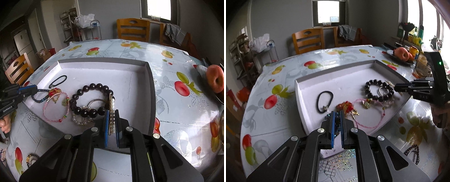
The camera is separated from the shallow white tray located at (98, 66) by 23.2 centimeters.
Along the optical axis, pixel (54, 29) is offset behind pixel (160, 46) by 108.6 centimeters.
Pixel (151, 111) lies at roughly 11.3 centimeters from the camera.
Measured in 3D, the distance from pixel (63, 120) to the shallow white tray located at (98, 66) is 16.6 centimeters.
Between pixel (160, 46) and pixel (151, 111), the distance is 40.8 centimeters.
